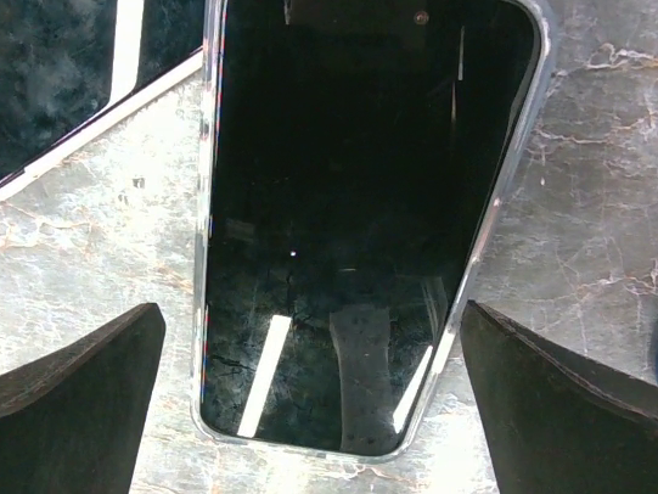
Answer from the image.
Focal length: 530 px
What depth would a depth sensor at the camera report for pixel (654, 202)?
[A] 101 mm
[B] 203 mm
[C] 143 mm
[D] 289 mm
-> C
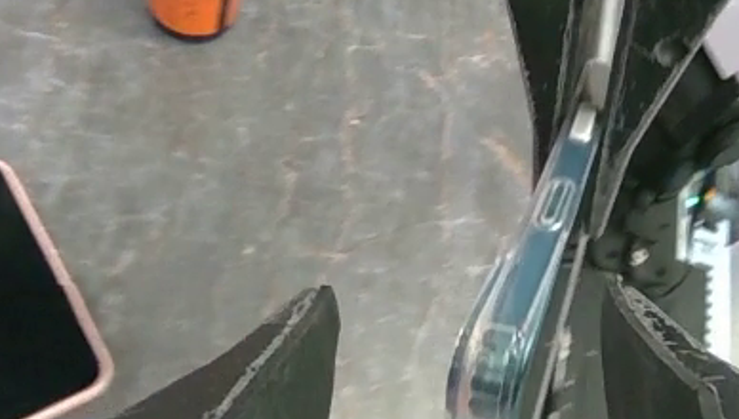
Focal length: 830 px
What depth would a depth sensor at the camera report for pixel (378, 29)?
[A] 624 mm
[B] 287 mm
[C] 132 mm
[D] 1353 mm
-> A
